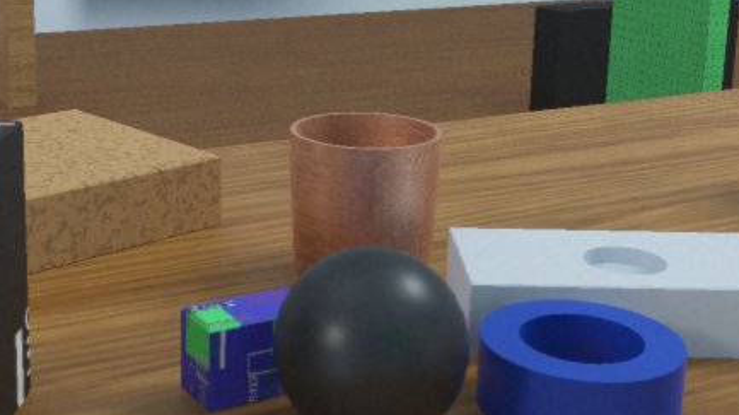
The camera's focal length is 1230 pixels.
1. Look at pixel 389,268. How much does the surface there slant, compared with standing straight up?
71°
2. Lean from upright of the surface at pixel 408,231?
4°
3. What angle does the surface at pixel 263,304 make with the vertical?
90°
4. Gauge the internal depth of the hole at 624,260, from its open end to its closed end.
0.5cm
